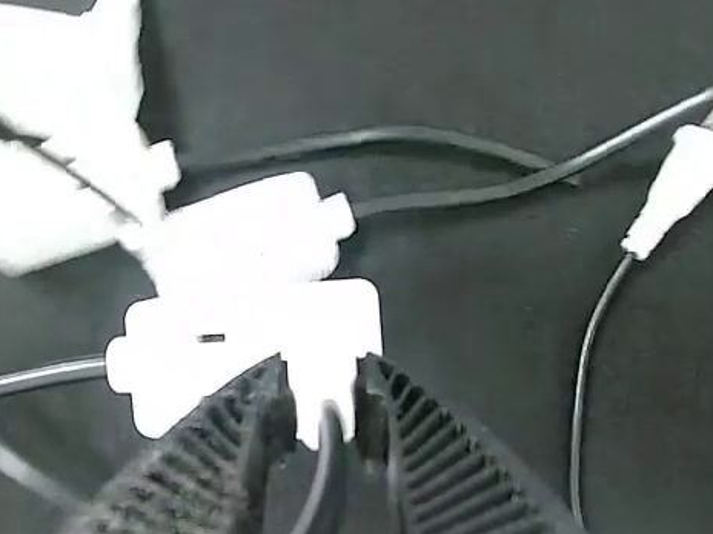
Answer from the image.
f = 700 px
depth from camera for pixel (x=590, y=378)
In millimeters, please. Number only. 203
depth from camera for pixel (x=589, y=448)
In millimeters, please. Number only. 198
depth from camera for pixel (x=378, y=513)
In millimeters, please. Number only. 195
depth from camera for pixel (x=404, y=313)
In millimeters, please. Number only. 209
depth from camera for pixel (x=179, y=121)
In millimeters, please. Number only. 227
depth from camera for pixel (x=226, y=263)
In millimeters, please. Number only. 197
